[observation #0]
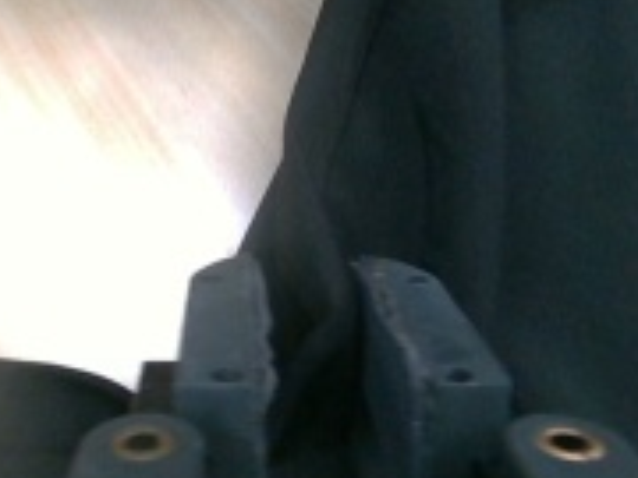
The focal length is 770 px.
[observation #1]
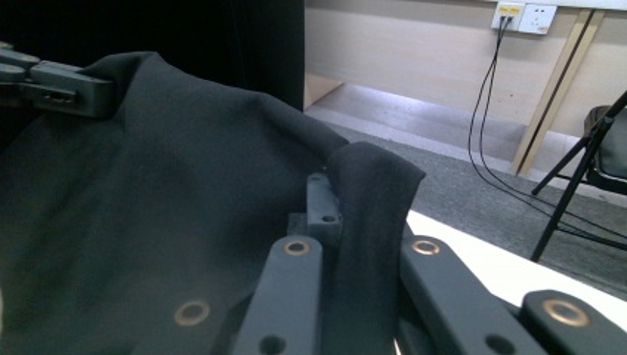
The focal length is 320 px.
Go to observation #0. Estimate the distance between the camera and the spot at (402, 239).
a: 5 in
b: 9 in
a

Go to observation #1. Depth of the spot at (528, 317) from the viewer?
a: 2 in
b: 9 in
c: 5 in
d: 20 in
a

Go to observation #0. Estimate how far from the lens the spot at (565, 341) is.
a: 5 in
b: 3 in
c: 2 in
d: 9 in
a

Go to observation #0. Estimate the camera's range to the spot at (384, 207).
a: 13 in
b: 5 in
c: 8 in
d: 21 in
b

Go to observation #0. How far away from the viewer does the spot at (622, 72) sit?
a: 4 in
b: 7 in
b

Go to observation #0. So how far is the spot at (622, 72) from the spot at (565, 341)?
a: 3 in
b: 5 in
a

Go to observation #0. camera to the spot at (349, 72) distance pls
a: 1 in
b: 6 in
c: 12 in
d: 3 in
b

